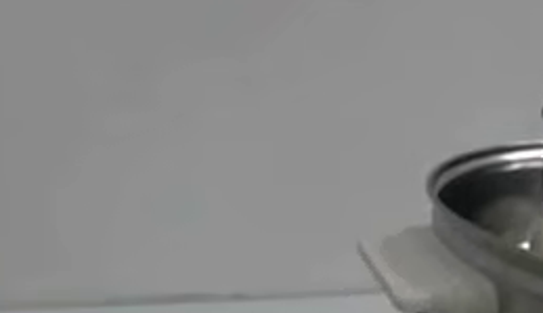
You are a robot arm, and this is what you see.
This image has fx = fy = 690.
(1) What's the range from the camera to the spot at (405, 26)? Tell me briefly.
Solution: 71.3 cm from the camera.
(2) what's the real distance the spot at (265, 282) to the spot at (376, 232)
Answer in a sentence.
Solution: They're about 13.4 cm apart.
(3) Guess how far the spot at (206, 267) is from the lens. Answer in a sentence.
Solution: The spot at (206, 267) sits about 74.6 cm away.
